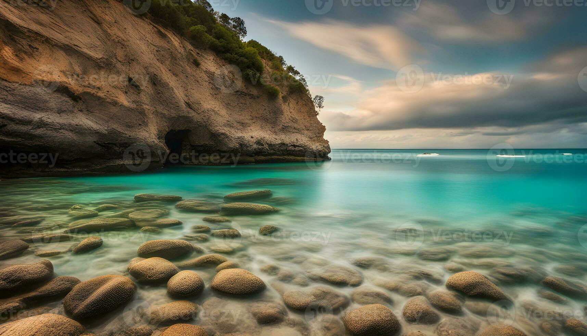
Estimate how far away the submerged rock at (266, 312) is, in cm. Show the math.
Edge pixels: (252, 313), (286, 311)
Real span ≈ 36.1 cm
Span in the image = √((286 - 252)² + (313 - 311)²) = 34 px
Focal length ≈ 260 px
Distance from the camera = focal length · real span / span in the image = 260 · 36.1 / 34 = 276.1 cm
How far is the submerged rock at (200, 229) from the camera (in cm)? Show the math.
Edge pixels: (191, 228), (210, 228)
Real span ≈ 40.5 cm
Span in the image = 210 - 191 = 19 px
Distance from the camera = focal length · real span / span in the image = 260 · 40.5 / 19 = 554.2 cm
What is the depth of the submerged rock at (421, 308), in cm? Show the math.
Edge pixels: (402, 314), (438, 314)
Real span ≈ 39.0 cm
Span in the image = 438 - 402 = 36 px
Distance from the camera = focal length · real span / span in the image = 260 · 39.0 / 36 = 281.7 cm
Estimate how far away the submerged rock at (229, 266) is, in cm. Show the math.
Edge pixels: (215, 269), (239, 264)
Real span ≈ 34.3 cm
Span in the image = √((239 - 215)² + (269 - 264)²) = 25 px
Distance from the camera = focal length · real span / span in the image = 260 · 34.3 / 25 = 356.7 cm
